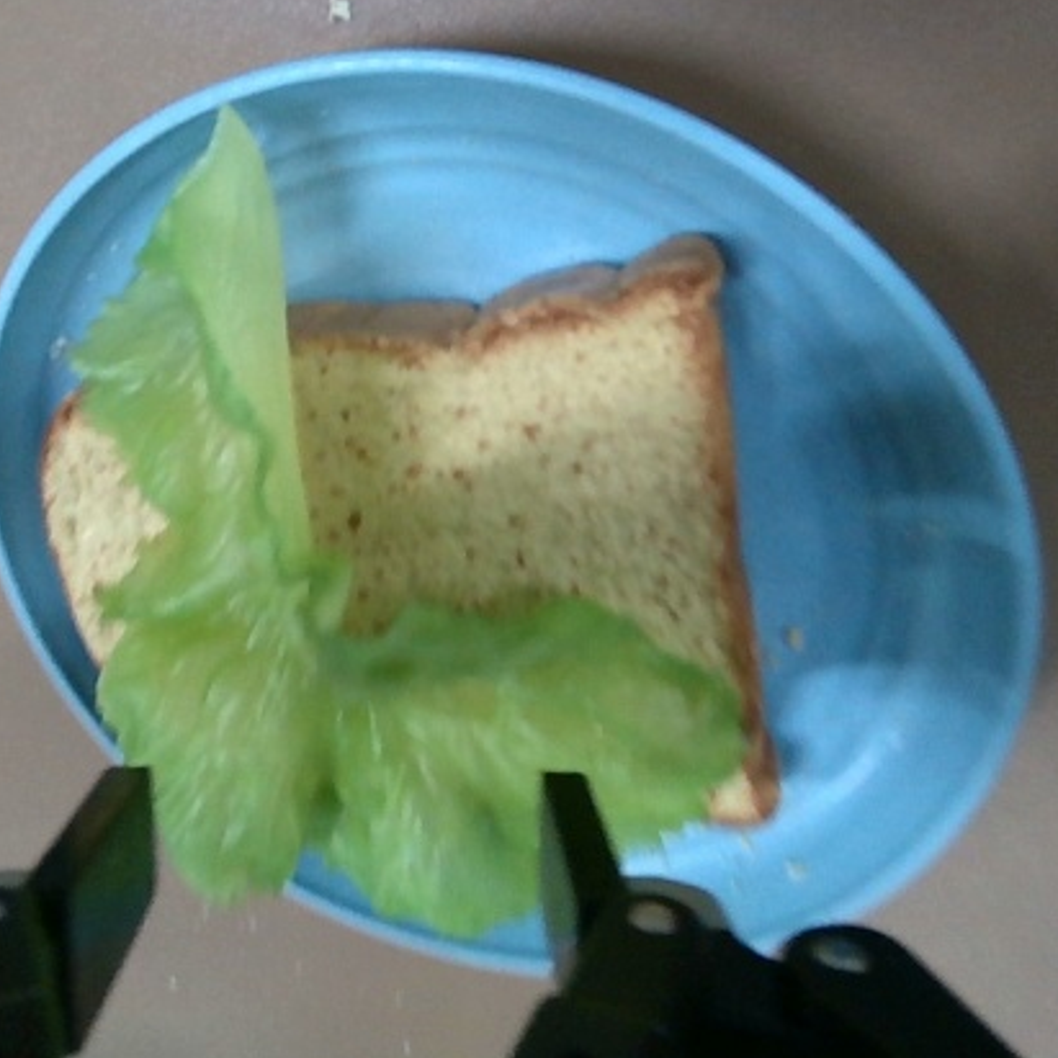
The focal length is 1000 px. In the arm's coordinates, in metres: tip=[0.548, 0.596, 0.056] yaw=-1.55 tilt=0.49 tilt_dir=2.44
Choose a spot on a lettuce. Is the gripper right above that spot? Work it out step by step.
Lettuce: pixel (392, 750)
Going straight down, the gripper lands at: (352, 819)
Gap right in the picture ≈ 0.006 m
Gap up in the picture ≈ 0.017 m
Picture right, in the arm's axes = (cos(yaw), sin(yaw)) = (cos(-1.55), sin(-1.55)) = (0.021, -1.000)
Picture up, in the arm's axes = (-sin(yaw), cos(yaw)) = (1.000, 0.021)
Move = gap right × picture right + gap up × picture up = 0.006 × (0.021, -1.000) + 0.017 × (1.000, 0.021) = (0.017, -0.006) m
Goal = tip + move = (0.548, 0.596) + (0.017, -0.006) = (0.565, 0.590) m
Length of the move = √(0.017² + (-0.006)²) = 0.018 m
Lined up (within 0.02 m)? 0.018 < 0.02, so yes
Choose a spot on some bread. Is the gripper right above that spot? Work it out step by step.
Bread: pixel (510, 451)
Going straight down, the gripper lands at: (352, 819)
Gap right in the picture ≈ 0.014 m
Gap up in the picture ≈ 0.052 m
Picture right, in the arm's axes = (cos(yaw), sin(yaw)) = (cos(-1.55), sin(-1.55)) = (0.021, -1.000)
Picture up, in the arm's axes = (-sin(yaw), cos(yaw)) = (1.000, 0.021)
Move = gap right × picture right + gap up × picture up = 0.014 × (0.021, -1.000) + 0.052 × (1.000, 0.021) = (0.052, -0.013) m
Goal = tip + move = (0.548, 0.596) + (0.052, -0.013) = (0.600, 0.583) m
Length of the move = √(0.052² + (-0.013)²) = 0.054 m
Lined up (within 0.02 m)? 0.054 ≥ 0.02, so no
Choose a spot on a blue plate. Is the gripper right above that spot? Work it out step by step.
Blue plate: pixel (438, 176)
Going straight down, the gripper lands at: (352, 819)
Gap right in the picture ≈ -0.002 m
Gap up in the picture ≈ 0.094 m
Picture right, in the arm's axes = (cos(yaw), sin(yaw)) = (cos(-1.55), sin(-1.55)) = (0.021, -1.000)
Picture up, in the arm's axes = (-sin(yaw), cos(yaw)) = (1.000, 0.021)
Move = gap right × picture right + gap up × picture up = -0.002 × (0.021, -1.000) + 0.094 × (1.000, 0.021) = (0.094, 0.004) m
Goal = tip + move = (0.548, 0.596) + (0.094, 0.004) = (0.642, 0.600) m
Length of the move = √(0.094² + 0.004²) = 0.094 m
Lined up (within 0.02 m)? 0.094 ≥ 0.02, so no
